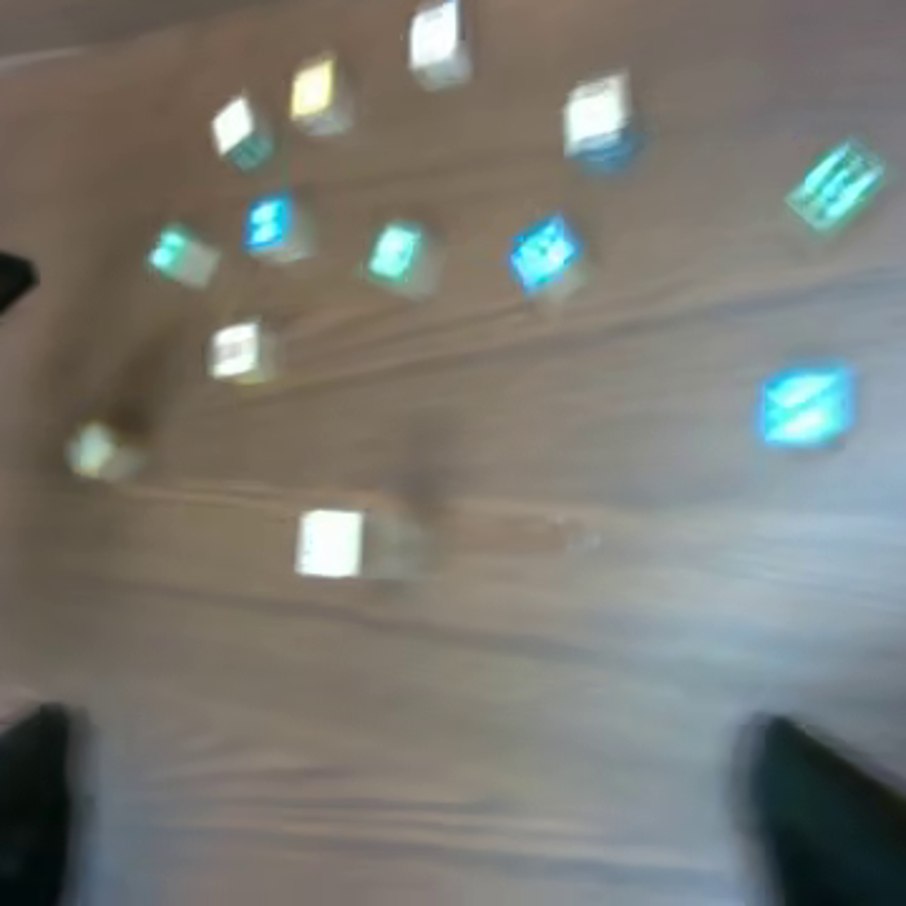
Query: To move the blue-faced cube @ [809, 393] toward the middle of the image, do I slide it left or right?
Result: left
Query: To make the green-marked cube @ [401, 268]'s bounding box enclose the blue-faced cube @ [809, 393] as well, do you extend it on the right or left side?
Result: right
